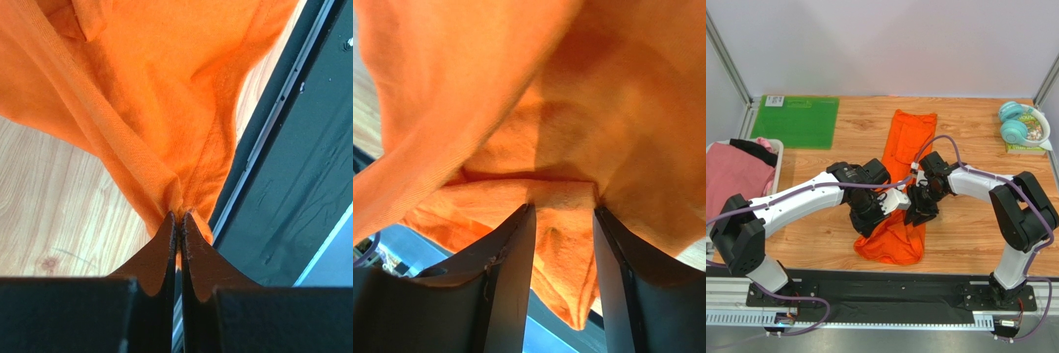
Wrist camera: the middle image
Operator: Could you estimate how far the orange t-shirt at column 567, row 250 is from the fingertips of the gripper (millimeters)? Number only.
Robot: 25
